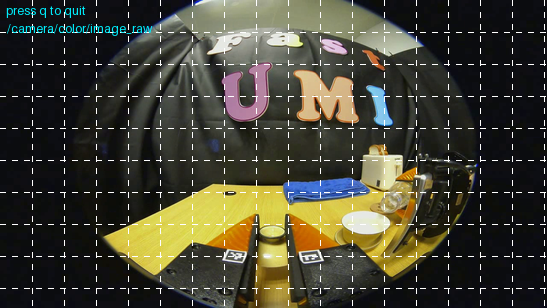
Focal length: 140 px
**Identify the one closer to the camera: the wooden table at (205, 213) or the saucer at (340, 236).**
The saucer

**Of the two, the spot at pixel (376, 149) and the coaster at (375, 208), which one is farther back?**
The spot at pixel (376, 149)

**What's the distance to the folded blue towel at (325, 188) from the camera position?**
Roughly 19 inches

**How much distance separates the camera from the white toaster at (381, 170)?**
Roughly 16 inches

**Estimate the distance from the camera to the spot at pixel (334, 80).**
Roughly 22 inches

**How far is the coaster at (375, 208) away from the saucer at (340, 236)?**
Roughly 8 inches

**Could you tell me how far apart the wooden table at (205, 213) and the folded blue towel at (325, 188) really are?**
Roughly 16 inches

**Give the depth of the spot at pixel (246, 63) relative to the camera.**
Roughly 22 inches

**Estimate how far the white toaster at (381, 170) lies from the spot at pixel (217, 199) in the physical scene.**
Roughly 25 inches

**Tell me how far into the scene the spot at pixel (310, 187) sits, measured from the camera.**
Roughly 20 inches

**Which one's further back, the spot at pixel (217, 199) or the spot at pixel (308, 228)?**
The spot at pixel (217, 199)

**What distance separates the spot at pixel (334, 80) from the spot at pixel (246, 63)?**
Roughly 19 inches

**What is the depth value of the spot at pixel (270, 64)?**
Roughly 18 inches

